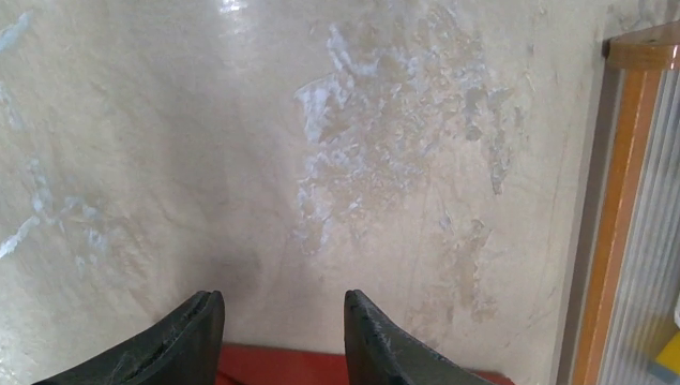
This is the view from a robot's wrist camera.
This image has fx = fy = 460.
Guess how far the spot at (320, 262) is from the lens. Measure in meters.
0.204 meters.
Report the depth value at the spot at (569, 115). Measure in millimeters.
Close to 250 millimeters.
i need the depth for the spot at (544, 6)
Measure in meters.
Maybe 0.219 meters.
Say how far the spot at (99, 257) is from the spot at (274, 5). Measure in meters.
I'd say 0.108 meters.
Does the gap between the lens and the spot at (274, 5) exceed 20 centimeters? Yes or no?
No.
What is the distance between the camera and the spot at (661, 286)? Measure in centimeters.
Around 34.6 centimeters.
